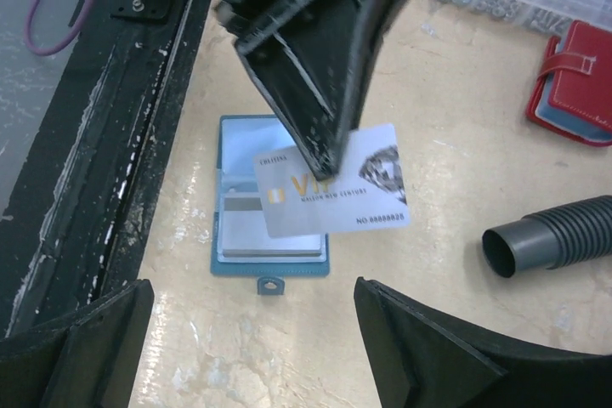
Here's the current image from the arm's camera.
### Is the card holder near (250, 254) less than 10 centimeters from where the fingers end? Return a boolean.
False

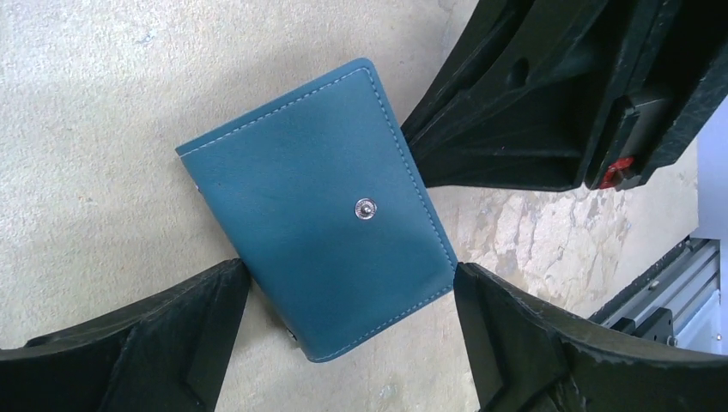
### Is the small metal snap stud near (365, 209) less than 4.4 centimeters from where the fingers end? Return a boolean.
True

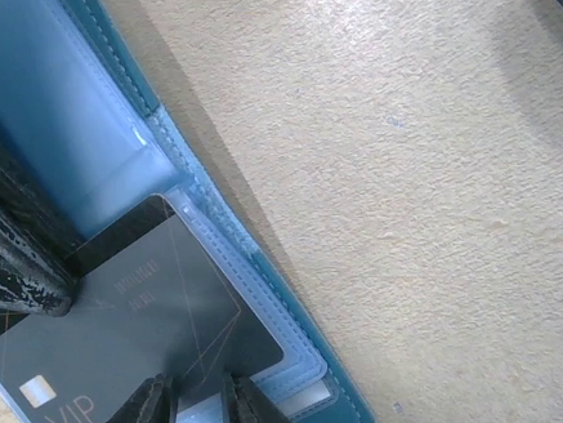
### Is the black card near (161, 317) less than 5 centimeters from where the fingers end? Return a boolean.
True

